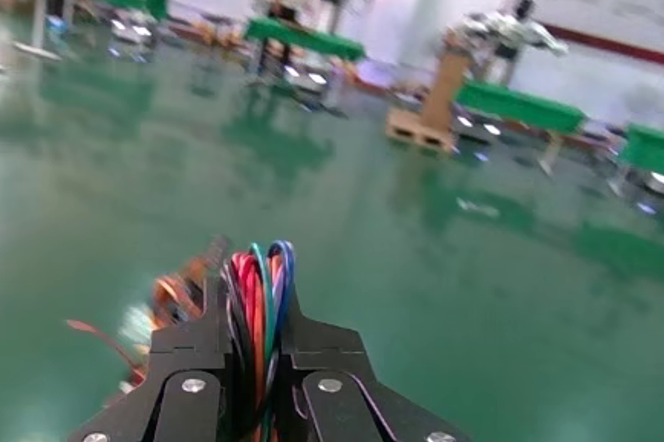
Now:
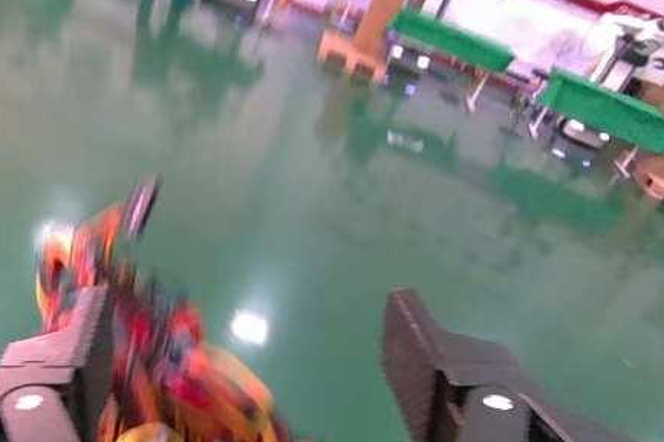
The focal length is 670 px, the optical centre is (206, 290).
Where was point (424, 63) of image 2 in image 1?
[494, 130]
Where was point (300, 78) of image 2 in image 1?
[370, 155]
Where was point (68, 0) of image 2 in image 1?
[146, 100]
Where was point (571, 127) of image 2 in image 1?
[656, 182]
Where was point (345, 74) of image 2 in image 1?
[413, 148]
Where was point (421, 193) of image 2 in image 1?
[498, 256]
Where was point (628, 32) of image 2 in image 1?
out of view
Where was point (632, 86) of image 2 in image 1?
out of view
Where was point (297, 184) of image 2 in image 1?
[370, 254]
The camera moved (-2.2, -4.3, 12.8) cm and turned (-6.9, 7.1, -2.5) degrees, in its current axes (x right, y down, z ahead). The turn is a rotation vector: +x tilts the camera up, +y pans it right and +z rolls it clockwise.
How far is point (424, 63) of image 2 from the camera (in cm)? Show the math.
Match in image 1: (494, 130)
Lens distortion: small
With the camera's turn undone = (494, 130) rotated by (6.9, -7.1, 2.5) degrees = (416, 62)
Parallax in x = 416 - 424 = -8 px, too small to triangulate
Depth by eye ≈ 595.6 cm
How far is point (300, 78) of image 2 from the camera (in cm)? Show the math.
Match in image 1: (370, 155)
Lens distortion: small
With the camera's turn undone = (370, 155) rotated by (6.9, -7.1, 2.5) degrees = (295, 78)
Parallax in x = 295 - 300 = -5 px, too small to triangulate
Depth by eye ≈ 473.2 cm
